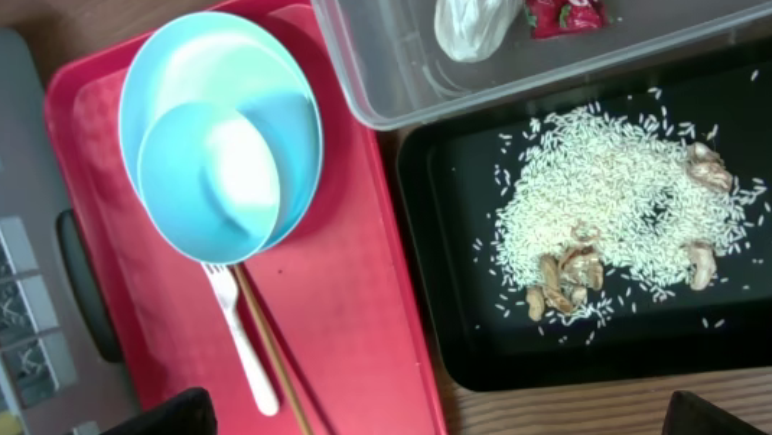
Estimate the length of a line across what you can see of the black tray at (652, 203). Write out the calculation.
True size ≈ 19.5 cm
Opposite edges: (640, 72), (668, 373)
Size in pixels = √((668 − 640)² + (373 − 72)²) = 302 px
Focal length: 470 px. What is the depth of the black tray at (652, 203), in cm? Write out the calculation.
Distance from the camera = focal length × true size ÷ size in pixels = 470 × 19.5 ÷ 302 = 30.3 cm
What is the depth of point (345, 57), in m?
0.242
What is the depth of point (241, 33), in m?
0.346
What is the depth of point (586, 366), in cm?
32.9
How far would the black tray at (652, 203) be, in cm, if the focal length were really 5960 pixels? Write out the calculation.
Distance from the camera = focal length × true size ÷ size in pixels = 5960 × 19.5 ÷ 302 = 384.8 cm
